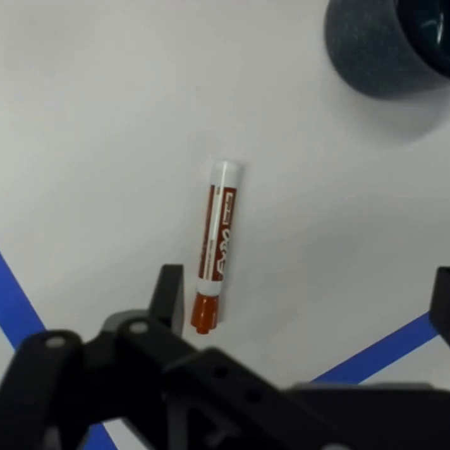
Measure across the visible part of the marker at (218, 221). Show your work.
True span ≈ 12.1 cm
Edges: (201, 333), (228, 161)
Span in pixels = √((228 − 201)² + (333 − 161)²) = 174 px
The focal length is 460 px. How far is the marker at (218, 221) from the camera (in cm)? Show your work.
Depth = focal length × true span / span in pixels = 460 × 12.1 / 174 = 32.0 cm
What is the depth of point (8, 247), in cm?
29.9
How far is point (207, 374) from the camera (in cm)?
9.0
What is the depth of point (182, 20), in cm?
30.5
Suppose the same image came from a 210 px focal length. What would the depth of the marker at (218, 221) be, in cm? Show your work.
Depth = focal length × true span / span in pixels = 210 × 12.1 / 174 = 14.6 cm
